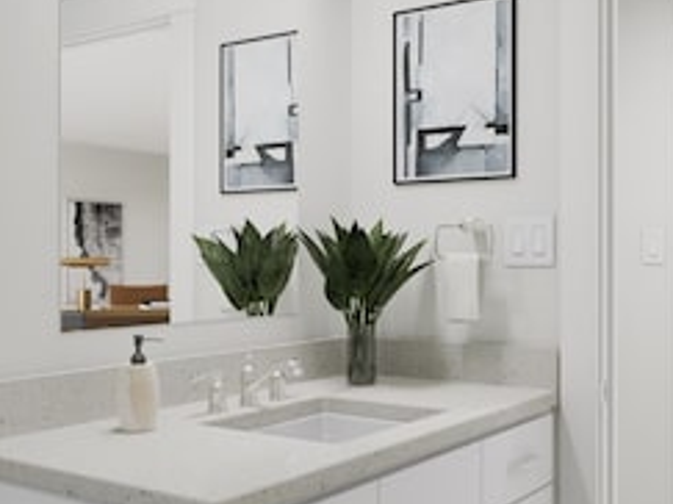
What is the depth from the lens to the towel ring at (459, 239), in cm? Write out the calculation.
Edge pixels: (432, 237), (493, 239)
Physical span across the view ≈ 16.0 cm
Apparent span = √((493 − 432)² + (239 − 237)²) = 61 px
Focal length ≈ 930 px
Distance from the camera = focal length × physical span / apparent span = 930 × 16.0 / 61 = 243.9 cm
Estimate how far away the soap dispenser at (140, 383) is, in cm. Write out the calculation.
Edge pixels: (144, 335), (136, 433)
Physical span across the view ≈ 18.4 cm
Apparent span = √((144 − 136)² + (433 − 335)²) = 98 px
Distance from the camera = focal length × physical span / apparent span = 930 × 18.4 / 98 = 174.6 cm
